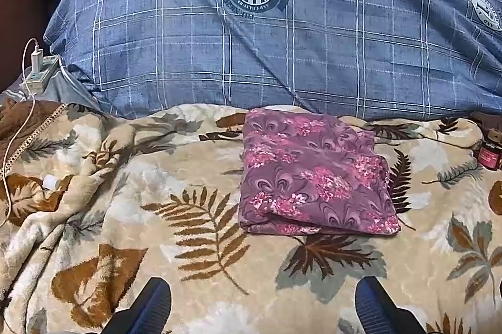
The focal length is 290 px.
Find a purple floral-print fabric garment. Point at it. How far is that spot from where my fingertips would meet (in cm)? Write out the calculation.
Where the fingertips would meet: at (267, 279), depth ≈ 13.1 cm
Purple floral-print fabric garment: at (315, 174), depth ≈ 42.5 cm
Ahead = object depth − fingertip depth = 42.5 − 13.1 = 29.4 cm
Right of the fingertips ≈ 7.1 cm
Down from the fingertips ≈ -7.9 cm
Straight-line distance = √(ahead² + right² + down²) = √(29.4² + 7.1² + (-7.9)²) = 31.3 cm
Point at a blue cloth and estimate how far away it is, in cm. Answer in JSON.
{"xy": [376, 34], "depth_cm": 54.2}
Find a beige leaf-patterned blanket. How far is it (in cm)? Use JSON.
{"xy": [117, 204], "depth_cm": 38.1}
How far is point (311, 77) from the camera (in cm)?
59.4
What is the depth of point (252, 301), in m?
0.304
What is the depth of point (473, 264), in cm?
32.3
